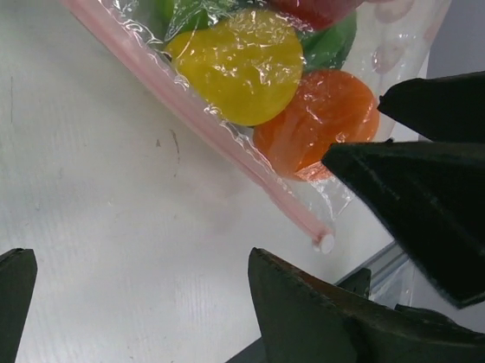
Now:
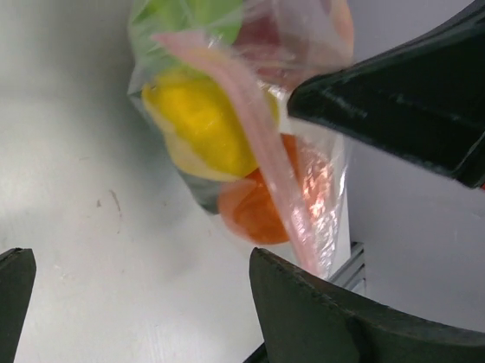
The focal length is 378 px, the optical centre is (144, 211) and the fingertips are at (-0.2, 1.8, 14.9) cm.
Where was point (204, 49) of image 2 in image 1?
out of view
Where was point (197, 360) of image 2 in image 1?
[237, 314]
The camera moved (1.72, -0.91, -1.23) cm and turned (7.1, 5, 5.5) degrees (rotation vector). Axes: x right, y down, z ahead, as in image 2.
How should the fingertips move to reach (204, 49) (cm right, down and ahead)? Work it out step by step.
In image 1: out of view, so can't triangulate
Estimated depth ≈ 18.8 cm
Right of the camera = (x − centre x) × depth ÷ focal length = (204 − 144) × 18.8 ÷ 378 = 3.0 cm
Down from the camera = (y − centre y) × depth ÷ focal length = (49 − 211) × 18.8 ÷ 378 = -8.1 cm
From the fingertips = (right, down, depth) − fingertips = (3.0, -8.1, 18.8) − (-0.2, 1.8, 14.9) = (3.2, -9.9, 3.9) cm
Would closing now pinch that exact spot? no
